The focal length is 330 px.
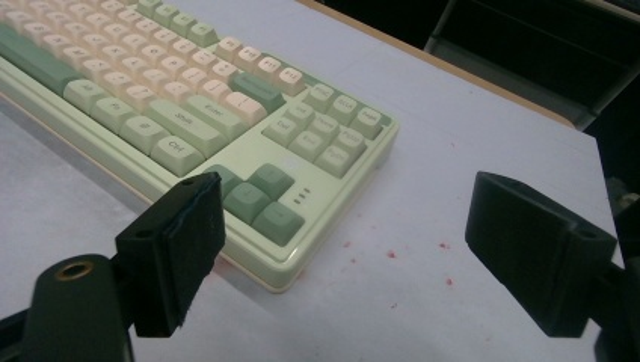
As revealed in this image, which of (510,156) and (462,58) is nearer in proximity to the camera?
(510,156)

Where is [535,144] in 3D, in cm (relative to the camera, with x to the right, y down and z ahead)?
(22.7, -4.0, 34.0)

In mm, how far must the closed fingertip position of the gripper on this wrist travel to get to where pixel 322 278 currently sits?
72

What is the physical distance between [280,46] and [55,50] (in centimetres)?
20.5

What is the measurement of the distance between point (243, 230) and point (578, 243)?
12.5 cm

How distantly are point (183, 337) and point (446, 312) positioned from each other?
0.428ft

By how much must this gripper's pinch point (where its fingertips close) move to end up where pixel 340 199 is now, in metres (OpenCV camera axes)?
(0.003, 0.002, 0.069)

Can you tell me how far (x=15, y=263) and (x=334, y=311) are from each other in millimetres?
142

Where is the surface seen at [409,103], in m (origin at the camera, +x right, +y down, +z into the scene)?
(0.094, -0.081, 0.335)

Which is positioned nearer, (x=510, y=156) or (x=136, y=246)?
(x=136, y=246)

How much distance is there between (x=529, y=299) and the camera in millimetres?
79

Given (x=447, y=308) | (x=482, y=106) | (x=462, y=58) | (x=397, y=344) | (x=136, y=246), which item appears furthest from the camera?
(x=462, y=58)

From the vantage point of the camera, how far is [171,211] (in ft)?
0.246

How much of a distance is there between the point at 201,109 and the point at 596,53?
163.2 cm

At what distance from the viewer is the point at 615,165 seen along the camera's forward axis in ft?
5.191

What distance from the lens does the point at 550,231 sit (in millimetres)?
73

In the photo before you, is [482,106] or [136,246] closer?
[136,246]

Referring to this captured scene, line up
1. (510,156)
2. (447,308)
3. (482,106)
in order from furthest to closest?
(482,106) > (510,156) > (447,308)

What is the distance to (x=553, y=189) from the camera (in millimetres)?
289

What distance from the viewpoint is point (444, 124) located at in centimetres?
32.2

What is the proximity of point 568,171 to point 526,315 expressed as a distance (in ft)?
0.664

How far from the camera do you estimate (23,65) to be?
195 mm

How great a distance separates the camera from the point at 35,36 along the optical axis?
210mm

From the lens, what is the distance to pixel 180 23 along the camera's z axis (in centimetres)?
25.2

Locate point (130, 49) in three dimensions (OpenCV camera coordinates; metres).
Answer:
(-0.131, -0.093, 0.227)

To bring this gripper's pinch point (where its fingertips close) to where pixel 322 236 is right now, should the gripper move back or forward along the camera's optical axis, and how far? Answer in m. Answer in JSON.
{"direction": "forward", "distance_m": 0.060}

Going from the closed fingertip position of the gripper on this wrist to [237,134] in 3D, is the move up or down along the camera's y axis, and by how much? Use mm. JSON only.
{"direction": "up", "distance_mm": 36}
